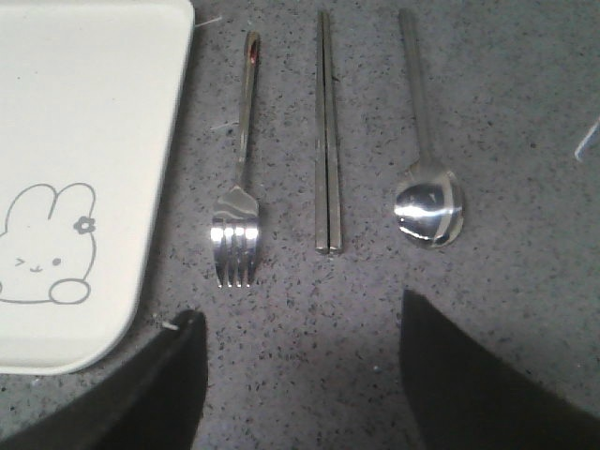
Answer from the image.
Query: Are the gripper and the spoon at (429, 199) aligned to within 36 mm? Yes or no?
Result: no
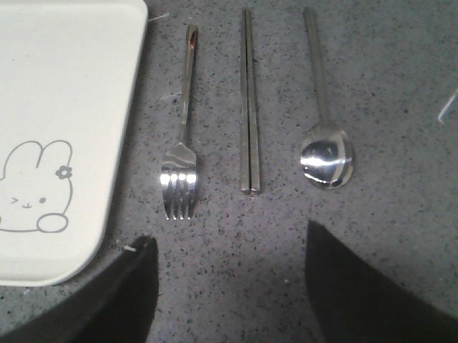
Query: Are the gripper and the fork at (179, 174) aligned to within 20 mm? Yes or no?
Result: no
